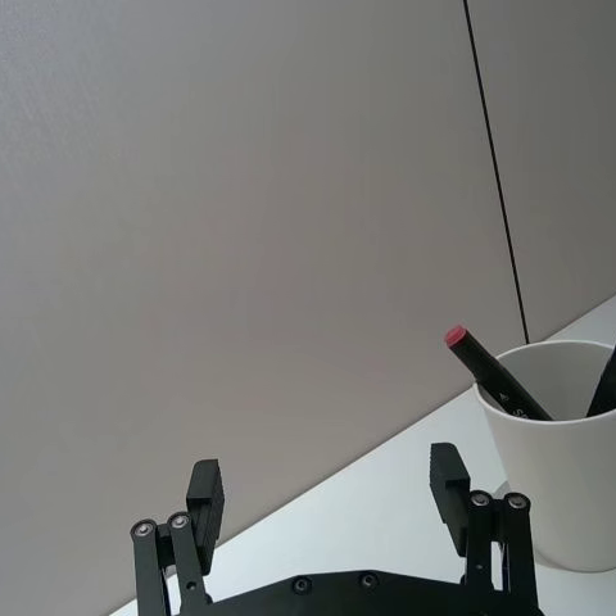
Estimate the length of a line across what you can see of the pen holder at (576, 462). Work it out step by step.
Real size ≈ 13.0 cm
Edges: (550, 559), (564, 340)
Size in pixels = √((564 − 550)² + (559 − 340)²) = 219 px
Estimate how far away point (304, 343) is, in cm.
40.2
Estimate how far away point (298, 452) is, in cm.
41.2
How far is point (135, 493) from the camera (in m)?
0.353
